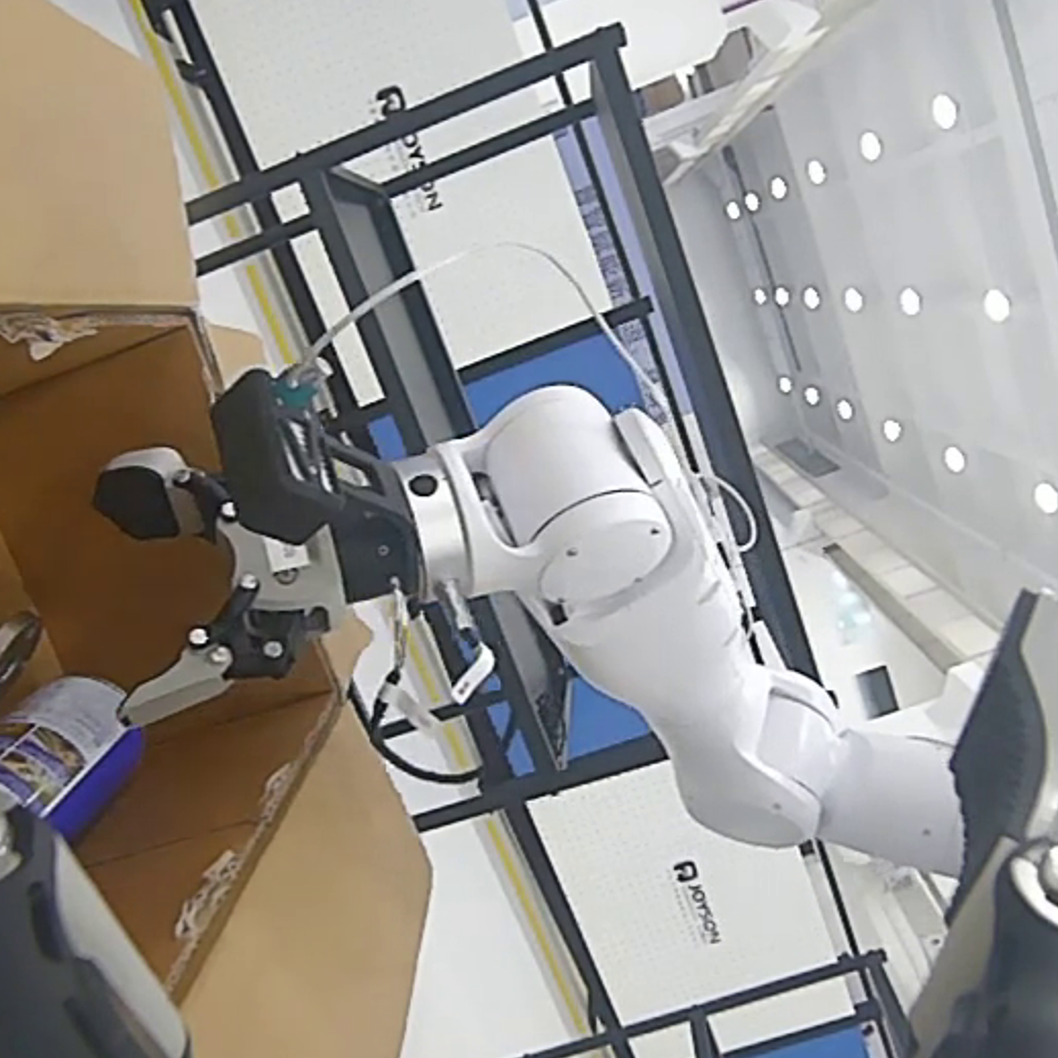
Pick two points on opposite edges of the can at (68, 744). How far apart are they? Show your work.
Physical span ≈ 6.2 cm
Edge pixels: (14, 706), (122, 783)
Apparent span = sqrt((122 - 14)^2 + (783 - 706)^2) = 133 px
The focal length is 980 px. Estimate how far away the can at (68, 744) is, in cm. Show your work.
Distance = focal length * physical span / apparent span = 980 * 6.2 / 133 = 45.7 cm
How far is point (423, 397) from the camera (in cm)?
121.2
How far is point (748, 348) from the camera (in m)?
6.73
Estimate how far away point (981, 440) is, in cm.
630.3
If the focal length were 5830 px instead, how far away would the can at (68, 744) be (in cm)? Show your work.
Distance = focal length * physical span / apparent span = 5830 * 6.2 / 133 = 271.8 cm
